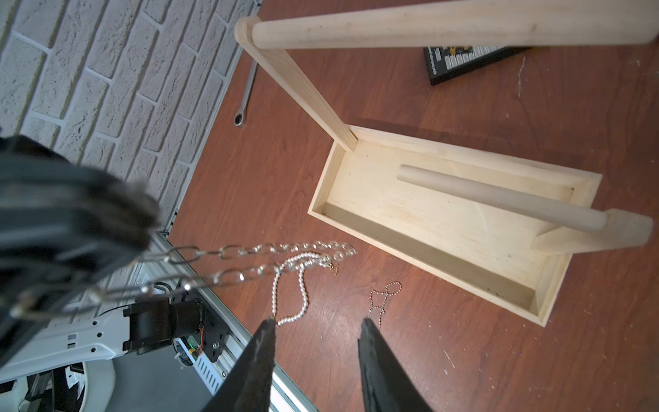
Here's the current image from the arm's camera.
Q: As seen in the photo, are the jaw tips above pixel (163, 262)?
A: No.
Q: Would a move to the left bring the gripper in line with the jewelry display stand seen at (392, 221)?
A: no
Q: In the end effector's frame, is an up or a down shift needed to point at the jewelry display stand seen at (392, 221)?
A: You'd move down.
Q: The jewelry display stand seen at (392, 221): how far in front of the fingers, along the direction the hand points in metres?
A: 0.233 m in the pointing direction.
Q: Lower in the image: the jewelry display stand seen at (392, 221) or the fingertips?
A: In the image, the fingertips appear lower than the jewelry display stand seen at (392, 221).
